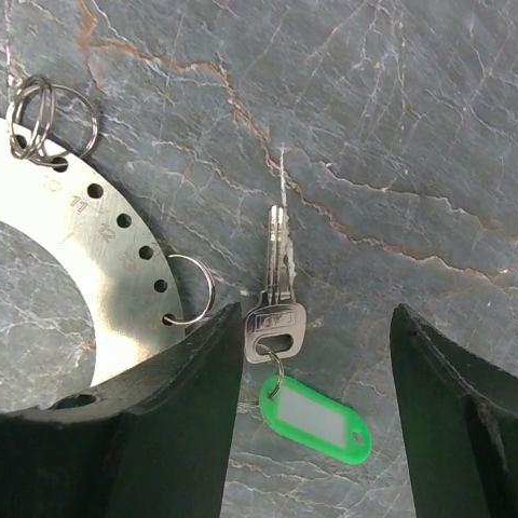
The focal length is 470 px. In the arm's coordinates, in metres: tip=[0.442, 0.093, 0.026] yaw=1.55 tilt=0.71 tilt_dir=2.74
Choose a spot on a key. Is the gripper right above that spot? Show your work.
Key: at (277, 318)
Going straight down, the gripper lands at: (302, 297)
Offset right in the picture: about -0.010 m
Offset up in the picture: about -0.005 m
Picture right, in the arm's axes = (cos(yaw), sin(yaw)) = (cos(1.55), sin(1.55)) = (0.021, 1.000)
Picture up, in the arm's axes = (-sin(yaw), cos(yaw)) = (-1.000, 0.021)
Move = offset right * picture right + offset up * picture up = -0.010 * (0.021, 1.000) + (-0.005) * (-1.000, 0.021) = (0.005, -0.010) m
Goal = tip + move = (0.442, 0.093) + (0.005, -0.010) = (0.447, 0.083) m
Distance to move = sqrt(0.005^2 + (-0.010)^2) = 0.011 m
Lined up (within 0.02 m)? 0.011 < 0.02, so yes
